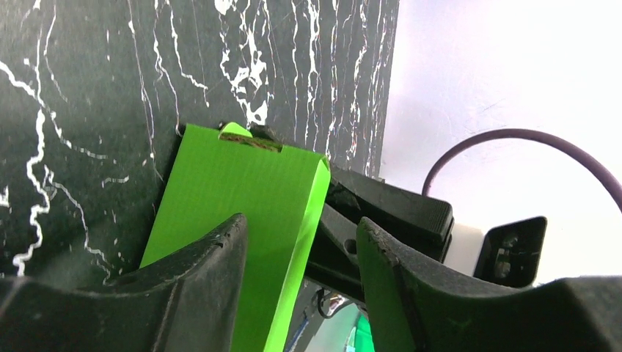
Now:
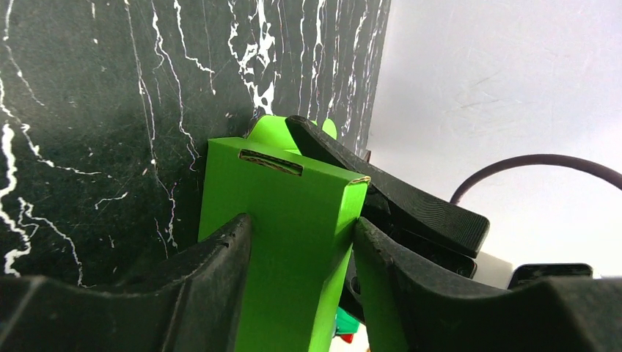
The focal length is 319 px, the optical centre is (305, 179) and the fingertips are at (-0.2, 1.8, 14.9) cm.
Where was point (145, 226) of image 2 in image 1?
[143, 209]
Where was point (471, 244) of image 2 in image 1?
[436, 228]
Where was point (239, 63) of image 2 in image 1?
[231, 83]
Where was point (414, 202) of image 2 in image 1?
[380, 196]
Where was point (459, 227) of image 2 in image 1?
[424, 214]
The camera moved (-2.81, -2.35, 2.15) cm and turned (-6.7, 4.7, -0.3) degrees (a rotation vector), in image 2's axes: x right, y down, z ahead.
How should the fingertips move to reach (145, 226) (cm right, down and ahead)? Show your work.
In image 1: (143, 209)
Lens distortion: small
Corrected for the turn = (143, 209) rotated by (6.7, -4.7, 0.3) degrees = (109, 171)
Disparity in y = 171 - 226 = -55 px
Pixels from centre = 171 - 179 = -8 px
Depth = (focal length * move down - pixels from centre * move ahead) / disparity = (319 * (-2.35) - (-8) * 2.15) / (-55) = (-749.65 - (-17.2)) / (-55) = -732.45 / (-55) = 13.3 cm
Right of the camera = (x - centre x) * depth / focal length = (145 - 305) * 13.3 / 319 = -6.7 cm
Down from the camera = (y - centre y) * depth / focal length = (226 - 179) * 13.3 / 319 = 2.0 cm
Offset = (right, down, depth) - fingertips = (-6.7, 2.0, 13.3) - (-0.2, 1.8, 14.9) = (-6.5, 0.2, -1.6) cm
If I closed now, would that point be between the fingertips? no
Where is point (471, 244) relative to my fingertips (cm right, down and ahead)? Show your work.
In image 1: (436, 228)
Lens distortion: small
Corrected for the turn = (436, 228) rotated by (6.7, -4.7, 0.3) degrees = (405, 190)
Disparity in x = 405 - 471 = -66 px
Pixels from centre = 405 - 305 = 100 px
Depth = (focal length * move right - pixels from centre * move ahead) / disparity = (319 * (-2.81) - 100 * 2.15) / (-66) = (-896.39 - 215) / (-66) = -1111.39 / (-66) = 16.8 cm
Right of the camera = (x - centre x) * depth / focal length = (471 - 305) * 16.8 / 319 = 8.7 cm
Down from the camera = (y - centre y) * depth / focal length = (244 - 179) * 16.8 / 319 = 3.4 cm
Offset = (right, down, depth) - fingertips = (8.7, 3.4, 16.8) - (-0.2, 1.8, 14.9) = (8.9, 1.6, 1.9) cm
If I closed now, would that point be between the fingertips? no
